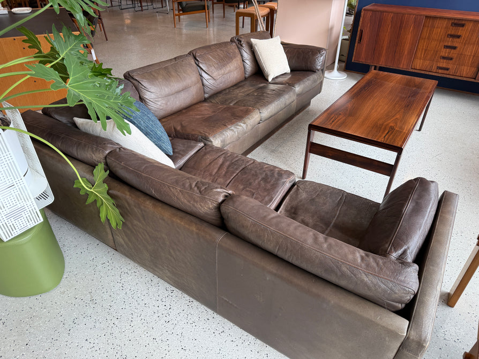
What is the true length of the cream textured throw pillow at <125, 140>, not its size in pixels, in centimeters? 50
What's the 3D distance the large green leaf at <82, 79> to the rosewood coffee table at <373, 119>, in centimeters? 173
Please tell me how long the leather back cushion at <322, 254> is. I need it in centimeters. 66
